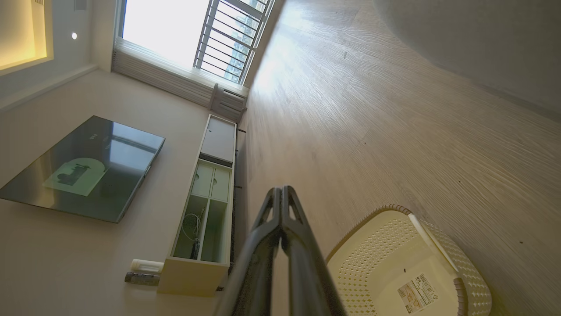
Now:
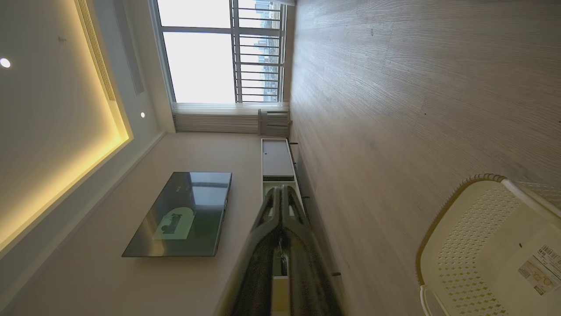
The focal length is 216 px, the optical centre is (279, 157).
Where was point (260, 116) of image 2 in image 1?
[215, 91]
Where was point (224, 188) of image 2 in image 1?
[151, 153]
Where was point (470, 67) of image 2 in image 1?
[412, 117]
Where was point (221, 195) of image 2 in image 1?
[144, 159]
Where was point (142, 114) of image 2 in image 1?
[73, 35]
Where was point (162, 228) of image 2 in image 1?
[59, 176]
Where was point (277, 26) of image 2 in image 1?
[261, 9]
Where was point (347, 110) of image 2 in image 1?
[301, 117]
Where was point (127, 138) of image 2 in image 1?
[44, 55]
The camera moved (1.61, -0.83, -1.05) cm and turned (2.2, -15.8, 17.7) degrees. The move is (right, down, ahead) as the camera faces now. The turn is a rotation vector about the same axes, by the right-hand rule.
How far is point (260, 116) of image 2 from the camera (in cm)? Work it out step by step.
Match in image 1: (215, 91)
Lens distortion: small
Without the rotation = (215, 91) rotated by (-2.2, 15.8, -17.7) degrees = (261, 115)
Shift in x = 261 - 260 = 1 px, too small to triangulate
Estimated depth: about 346.1 cm
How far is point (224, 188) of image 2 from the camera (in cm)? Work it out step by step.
Match in image 1: (151, 153)
Lens distortion: small
Without the rotation = (151, 153) rotated by (-2.2, 15.8, -17.7) degrees = (226, 188)
Shift in x = 226 - 224 = 2 px, too small to triangulate
Estimated depth: about 235.5 cm
